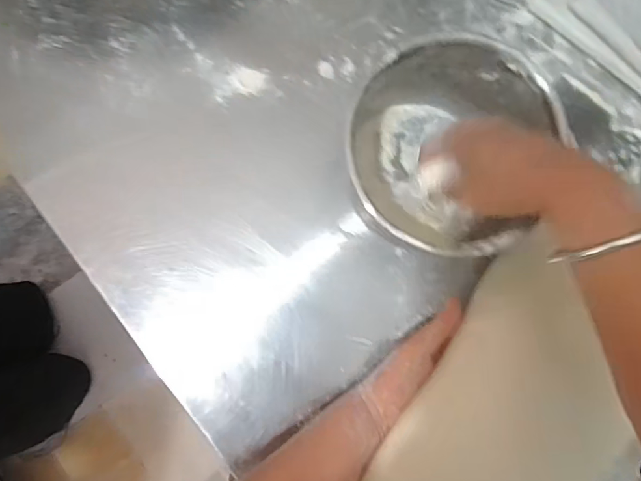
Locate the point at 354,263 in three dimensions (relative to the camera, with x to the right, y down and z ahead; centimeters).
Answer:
(3.1, 2.3, 45.0)

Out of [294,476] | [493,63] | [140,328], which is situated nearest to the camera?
[294,476]

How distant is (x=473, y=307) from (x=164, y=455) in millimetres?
1127

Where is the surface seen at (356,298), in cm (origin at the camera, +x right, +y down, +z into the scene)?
(3.3, 5.4, 44.7)

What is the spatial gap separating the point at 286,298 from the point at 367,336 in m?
0.08

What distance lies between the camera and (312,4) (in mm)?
467

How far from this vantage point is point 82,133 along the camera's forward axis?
43.1 cm

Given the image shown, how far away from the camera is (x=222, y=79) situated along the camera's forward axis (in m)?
0.45

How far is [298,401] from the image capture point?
1.411ft

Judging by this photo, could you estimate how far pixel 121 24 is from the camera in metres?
0.45

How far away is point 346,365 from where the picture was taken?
43.6 cm

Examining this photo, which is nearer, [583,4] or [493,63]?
[493,63]

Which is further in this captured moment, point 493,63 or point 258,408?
point 258,408

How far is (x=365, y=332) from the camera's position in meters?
0.44

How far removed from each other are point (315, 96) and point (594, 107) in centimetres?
26.1

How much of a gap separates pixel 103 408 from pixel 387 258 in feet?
3.35

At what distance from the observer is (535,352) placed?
0.39m

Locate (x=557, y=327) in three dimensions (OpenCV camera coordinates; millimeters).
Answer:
(186, 69, 383)

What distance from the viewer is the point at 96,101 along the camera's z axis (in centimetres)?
43.7

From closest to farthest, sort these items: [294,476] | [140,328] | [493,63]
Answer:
[294,476] < [493,63] < [140,328]

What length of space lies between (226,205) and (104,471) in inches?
40.56

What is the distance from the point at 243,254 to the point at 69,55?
0.23 metres

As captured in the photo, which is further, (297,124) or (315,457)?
(297,124)
